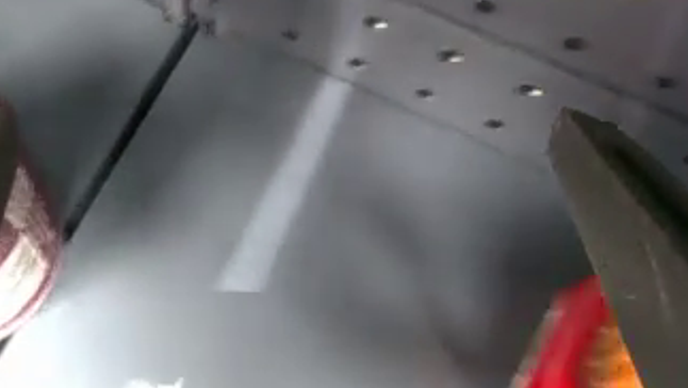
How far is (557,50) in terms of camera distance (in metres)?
0.198

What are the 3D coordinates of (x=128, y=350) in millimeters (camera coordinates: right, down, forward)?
(-61, 45, 196)

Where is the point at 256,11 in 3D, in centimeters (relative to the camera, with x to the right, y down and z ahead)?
(-3.0, -6.1, 23.0)

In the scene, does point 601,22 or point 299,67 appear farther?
point 299,67

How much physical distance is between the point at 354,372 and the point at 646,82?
4.39 inches

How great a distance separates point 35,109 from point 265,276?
0.096 metres

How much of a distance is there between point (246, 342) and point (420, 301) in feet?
0.178

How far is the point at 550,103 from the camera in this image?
0.216 m

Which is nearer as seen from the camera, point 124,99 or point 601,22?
point 601,22

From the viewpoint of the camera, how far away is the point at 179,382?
196 mm

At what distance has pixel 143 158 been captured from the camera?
0.216m

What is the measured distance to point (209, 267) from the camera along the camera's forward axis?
20.8 cm

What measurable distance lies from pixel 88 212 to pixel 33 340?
0.134 ft

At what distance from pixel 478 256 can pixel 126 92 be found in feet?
0.413

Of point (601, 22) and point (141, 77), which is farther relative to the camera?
point (141, 77)

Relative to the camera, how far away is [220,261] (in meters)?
0.209

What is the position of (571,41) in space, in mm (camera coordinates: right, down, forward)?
(60, -41, 195)

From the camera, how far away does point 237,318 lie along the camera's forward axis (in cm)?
20.4

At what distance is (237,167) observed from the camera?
0.221m

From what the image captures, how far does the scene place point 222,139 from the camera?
0.732 feet

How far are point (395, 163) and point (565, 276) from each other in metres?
0.063
